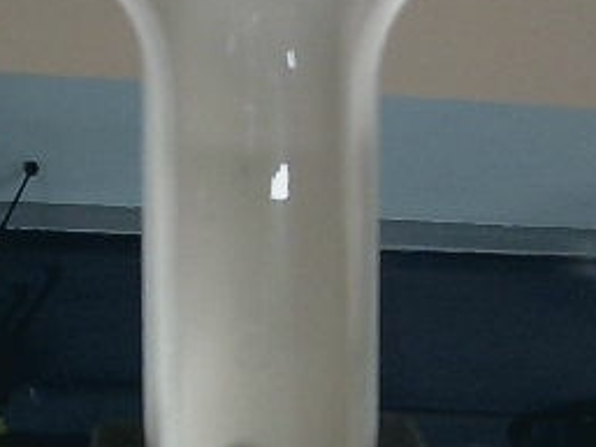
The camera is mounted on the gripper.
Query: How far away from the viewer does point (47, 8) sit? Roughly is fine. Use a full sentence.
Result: The z-distance from the camera to point (47, 8) is 55 cm.
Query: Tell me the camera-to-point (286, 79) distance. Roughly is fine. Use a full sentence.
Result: The distance from the camera to point (286, 79) is 15 cm.
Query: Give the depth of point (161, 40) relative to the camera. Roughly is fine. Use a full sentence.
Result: Point (161, 40) has a depth from the camera of 15 cm.
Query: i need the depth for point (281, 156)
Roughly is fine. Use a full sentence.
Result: The camera is separated from point (281, 156) by 14 cm.
